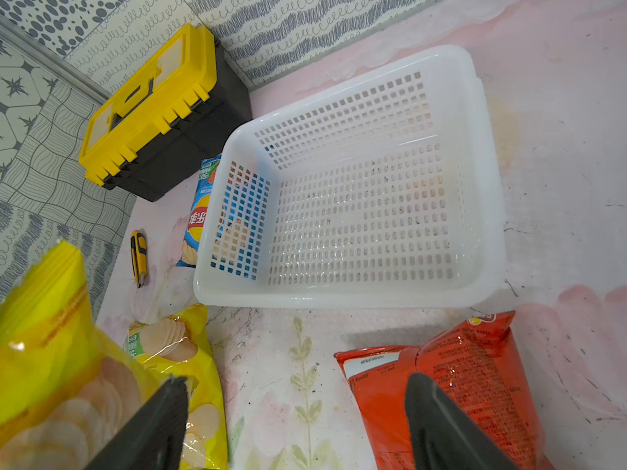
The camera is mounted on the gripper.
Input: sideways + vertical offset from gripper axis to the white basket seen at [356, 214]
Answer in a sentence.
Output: The in-plane displacement from the gripper axis to the white basket seen at [356, 214] amounts to 8.6 cm right and 10.0 cm down.
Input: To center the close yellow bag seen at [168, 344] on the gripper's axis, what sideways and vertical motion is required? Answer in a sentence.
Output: The alignment correction needed for the close yellow bag seen at [168, 344] in the end effector's frame is 17.7 cm left and 24.9 cm down.
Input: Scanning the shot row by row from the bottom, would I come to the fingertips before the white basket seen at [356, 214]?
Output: Yes.
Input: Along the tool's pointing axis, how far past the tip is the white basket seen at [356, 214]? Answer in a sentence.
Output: In the pointing direction, the distance still to close between the jaws and the white basket is 32.7 cm.
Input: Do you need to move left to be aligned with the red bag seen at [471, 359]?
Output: No.
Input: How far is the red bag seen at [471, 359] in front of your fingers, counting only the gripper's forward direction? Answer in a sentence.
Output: The axial distance from the jaws to the red bag seen at [471, 359] is 10.7 cm.
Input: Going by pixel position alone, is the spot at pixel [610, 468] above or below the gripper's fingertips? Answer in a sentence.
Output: The spot at pixel [610, 468] appears below the gripper's fingertips in the shot.
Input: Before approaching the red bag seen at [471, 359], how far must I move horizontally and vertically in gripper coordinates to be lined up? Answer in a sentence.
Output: In the tool frame, pointing the fingers straight at the red bag seen at [471, 359] calls for a shift of 13.9 cm right and 11.2 cm down.
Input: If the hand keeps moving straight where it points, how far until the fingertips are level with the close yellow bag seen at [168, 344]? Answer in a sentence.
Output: The forward offset of the close yellow bag seen at [168, 344] from the gripper's fingertips along the tool axis is 24.3 cm.
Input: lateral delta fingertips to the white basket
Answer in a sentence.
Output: For the fingers to line up with the white basket, the hand should shift 8.6 cm right.
